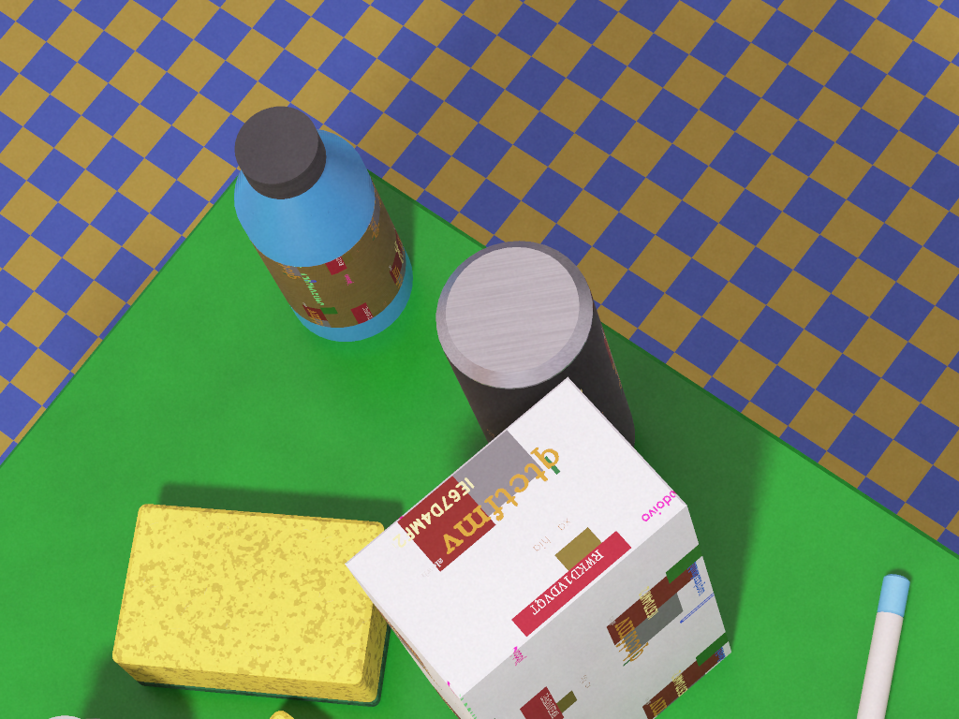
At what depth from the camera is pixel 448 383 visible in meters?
1.049

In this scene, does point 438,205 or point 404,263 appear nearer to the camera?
point 404,263

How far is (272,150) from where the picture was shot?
95.6 centimetres

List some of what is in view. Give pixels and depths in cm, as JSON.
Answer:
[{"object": "box", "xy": [550, 577], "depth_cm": 83.2}, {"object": "sponge", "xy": [251, 607], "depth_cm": 99.1}]

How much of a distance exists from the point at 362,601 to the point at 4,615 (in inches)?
6.00

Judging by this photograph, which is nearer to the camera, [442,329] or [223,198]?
[442,329]

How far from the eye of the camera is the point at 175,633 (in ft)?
3.254

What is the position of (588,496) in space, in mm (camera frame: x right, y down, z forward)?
(33, 42, 840)

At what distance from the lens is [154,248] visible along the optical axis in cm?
212.8

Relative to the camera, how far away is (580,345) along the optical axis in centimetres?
90.4

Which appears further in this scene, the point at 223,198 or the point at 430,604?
the point at 223,198

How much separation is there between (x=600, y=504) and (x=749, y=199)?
1244mm

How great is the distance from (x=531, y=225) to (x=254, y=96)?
0.254 m

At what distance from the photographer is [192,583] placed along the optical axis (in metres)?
0.998

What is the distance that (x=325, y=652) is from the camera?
0.980 metres

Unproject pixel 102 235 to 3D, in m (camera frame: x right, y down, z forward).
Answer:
(-0.295, -0.097, 2.140)

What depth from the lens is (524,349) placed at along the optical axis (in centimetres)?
90.4

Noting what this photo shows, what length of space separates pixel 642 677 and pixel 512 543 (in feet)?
0.403
